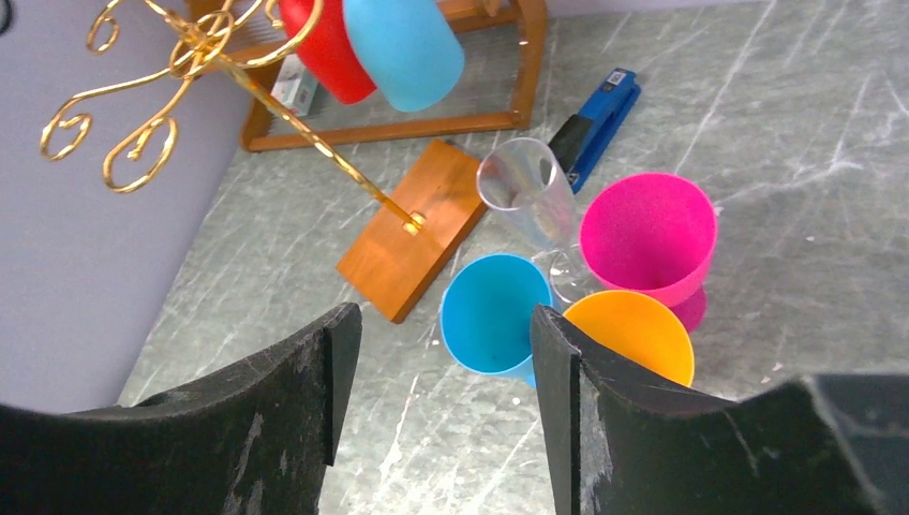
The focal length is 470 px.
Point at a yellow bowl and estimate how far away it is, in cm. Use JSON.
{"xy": [623, 319], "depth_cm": 30.6}
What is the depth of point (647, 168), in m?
0.481
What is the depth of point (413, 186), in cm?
58.3
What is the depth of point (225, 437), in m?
0.066
